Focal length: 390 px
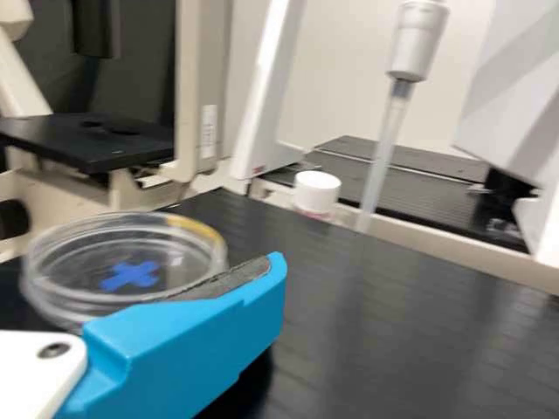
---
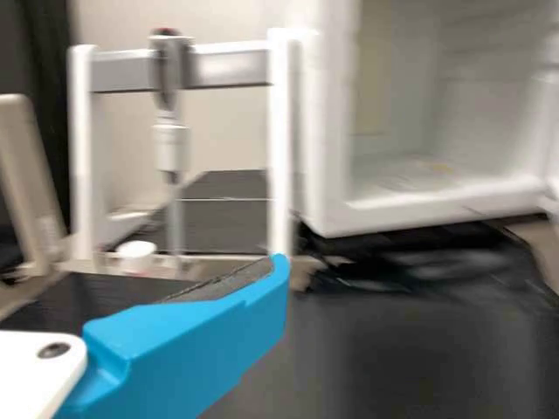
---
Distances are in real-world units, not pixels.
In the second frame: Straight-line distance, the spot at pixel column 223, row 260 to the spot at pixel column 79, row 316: 19.6cm.
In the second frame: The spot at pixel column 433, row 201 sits 48.1cm from the camera.
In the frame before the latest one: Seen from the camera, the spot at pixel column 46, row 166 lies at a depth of 48.5cm.
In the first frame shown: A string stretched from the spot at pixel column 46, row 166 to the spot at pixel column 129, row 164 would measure 14.9cm.
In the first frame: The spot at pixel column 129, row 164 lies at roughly 41.1cm from the camera.
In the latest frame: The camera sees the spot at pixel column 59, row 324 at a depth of 43.1cm.
